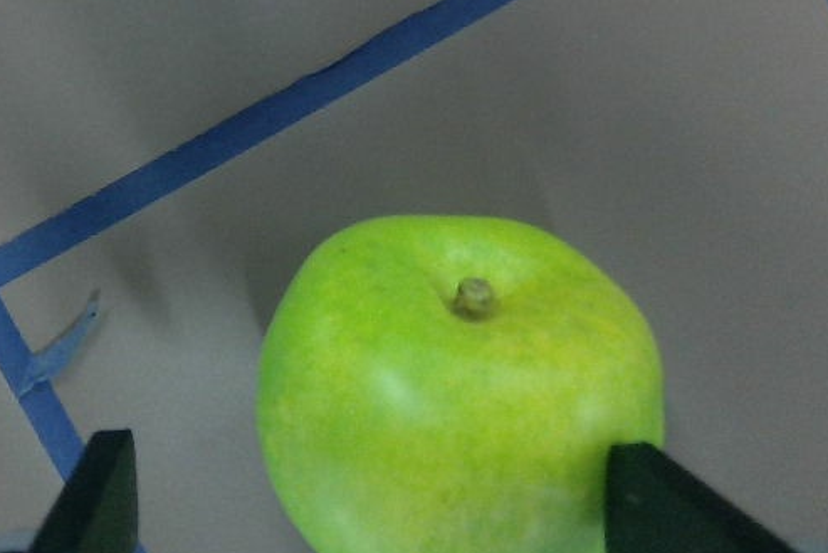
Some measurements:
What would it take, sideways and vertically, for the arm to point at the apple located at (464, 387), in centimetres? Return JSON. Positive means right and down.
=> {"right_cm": 1.7, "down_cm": -1.8}
